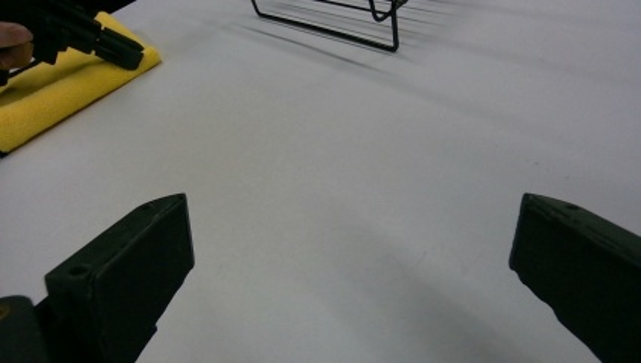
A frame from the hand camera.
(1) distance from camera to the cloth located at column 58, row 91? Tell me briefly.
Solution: 322 millimeters from the camera.
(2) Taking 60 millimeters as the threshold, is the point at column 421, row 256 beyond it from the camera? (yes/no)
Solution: Yes.
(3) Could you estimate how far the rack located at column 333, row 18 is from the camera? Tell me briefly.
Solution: Somewhere near 333 millimeters.
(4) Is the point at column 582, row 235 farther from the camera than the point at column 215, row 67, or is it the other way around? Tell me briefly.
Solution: The point at column 215, row 67 is further.
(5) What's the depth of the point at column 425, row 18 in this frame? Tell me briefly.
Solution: It's roughly 291 millimeters from the lens.
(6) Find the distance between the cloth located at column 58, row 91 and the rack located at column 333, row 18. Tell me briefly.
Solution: Roughly 283 millimeters in a straight line.
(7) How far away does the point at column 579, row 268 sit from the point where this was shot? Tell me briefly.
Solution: Around 71 millimeters.
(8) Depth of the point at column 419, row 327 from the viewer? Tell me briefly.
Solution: Looks like 137 millimeters.
